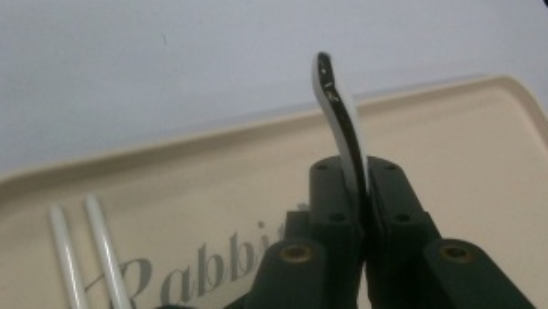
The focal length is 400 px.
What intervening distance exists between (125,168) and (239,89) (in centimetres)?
6.9

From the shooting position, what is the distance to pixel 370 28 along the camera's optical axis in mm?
261

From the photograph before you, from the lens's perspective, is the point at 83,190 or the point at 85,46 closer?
the point at 83,190

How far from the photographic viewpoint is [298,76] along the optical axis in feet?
0.699

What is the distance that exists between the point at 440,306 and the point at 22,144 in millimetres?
139

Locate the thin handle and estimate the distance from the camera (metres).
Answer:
[342,125], 0.087 metres

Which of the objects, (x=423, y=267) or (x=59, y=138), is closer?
(x=423, y=267)

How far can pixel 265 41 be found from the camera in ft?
0.697

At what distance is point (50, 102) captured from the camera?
151 mm

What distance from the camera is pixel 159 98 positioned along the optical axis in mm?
171

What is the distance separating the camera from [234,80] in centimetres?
19.3

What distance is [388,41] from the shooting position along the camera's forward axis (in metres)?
0.266

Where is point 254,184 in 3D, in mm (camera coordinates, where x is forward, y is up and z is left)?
(170, -13, 8)

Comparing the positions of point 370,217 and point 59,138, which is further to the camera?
point 59,138

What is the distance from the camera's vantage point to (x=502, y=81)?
300mm

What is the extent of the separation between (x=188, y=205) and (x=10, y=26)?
0.092m

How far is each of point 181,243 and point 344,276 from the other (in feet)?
0.278

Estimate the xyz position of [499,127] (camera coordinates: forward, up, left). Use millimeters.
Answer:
(284, 20, -169)
